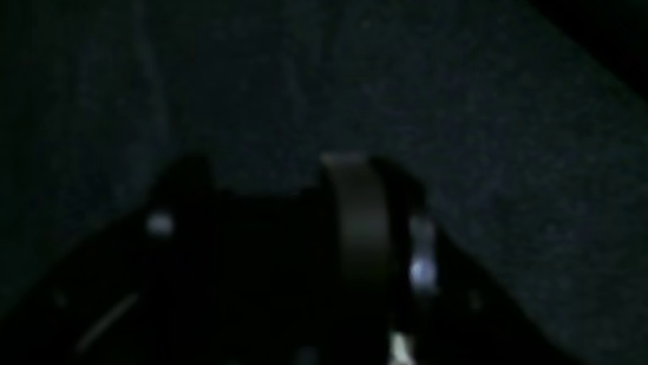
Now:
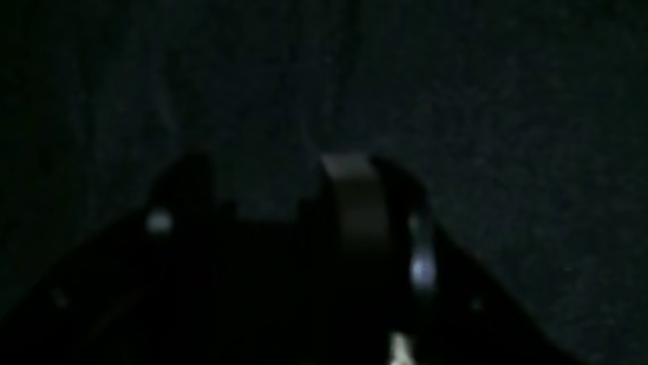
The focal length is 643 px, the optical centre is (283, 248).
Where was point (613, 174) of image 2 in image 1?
[607, 118]
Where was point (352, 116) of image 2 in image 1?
[340, 64]
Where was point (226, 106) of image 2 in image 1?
[211, 57]
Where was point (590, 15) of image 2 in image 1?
out of view
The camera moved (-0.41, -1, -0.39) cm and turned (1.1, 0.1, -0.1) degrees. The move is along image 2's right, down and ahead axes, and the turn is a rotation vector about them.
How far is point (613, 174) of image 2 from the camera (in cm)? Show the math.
In image 1: (607, 118)
Lens distortion: small
Corrected for the turn = (607, 118) rotated by (-1.1, -0.1, 0.1) degrees = (605, 131)
Disparity in y = 131 − 174 = -43 px
Pixels from centre = 131 − 248 = -117 px
Depth = (focal length × move down − pixels from centre × move ahead) ÷ disparity = (643 × (-1) − (-117) × (-0.39)) ÷ (-43) = (-643 − 45.63) ÷ (-43) = -688.63 ÷ (-43) = 16.0 cm
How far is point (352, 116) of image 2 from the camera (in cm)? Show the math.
In image 1: (340, 64)
Lens distortion: small
Corrected for the turn = (340, 64) rotated by (-1.1, -0.1, 0.1) degrees = (339, 77)
Disparity in y = 77 − 116 = -39 px
Pixels from centre = 77 − 248 = -171 px
Depth = (focal length × move down − pixels from centre × move ahead) ÷ disparity = (643 × (-1) − (-171) × (-0.39)) ÷ (-39) = (-643 − 66.69) ÷ (-39) = -709.69 ÷ (-39) = 18.2 cm
